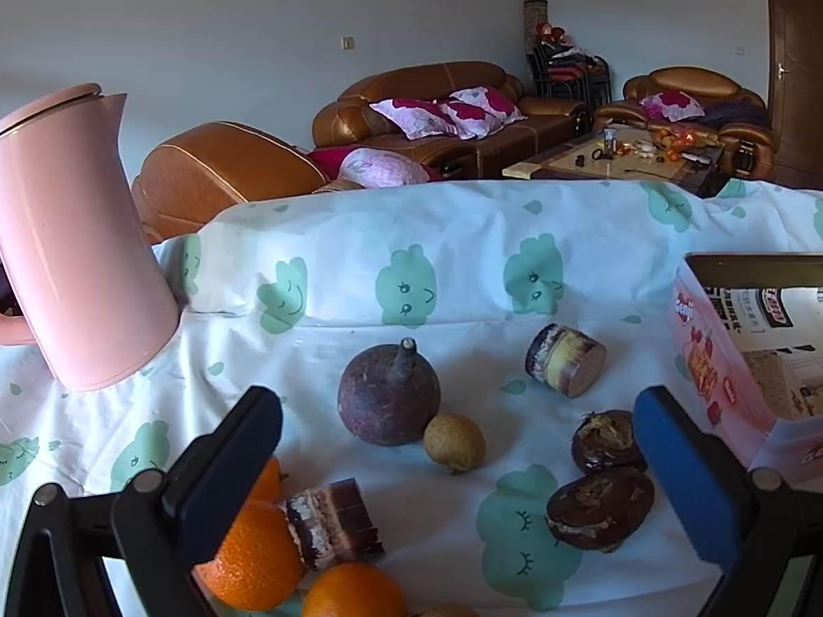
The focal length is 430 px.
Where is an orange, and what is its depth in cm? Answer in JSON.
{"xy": [354, 609], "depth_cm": 9.8}
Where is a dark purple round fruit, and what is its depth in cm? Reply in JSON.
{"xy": [389, 396], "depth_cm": 17.7}
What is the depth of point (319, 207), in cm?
33.7
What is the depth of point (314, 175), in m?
1.130
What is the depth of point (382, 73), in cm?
279.7
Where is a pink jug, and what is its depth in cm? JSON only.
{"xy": [100, 309], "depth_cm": 22.8}
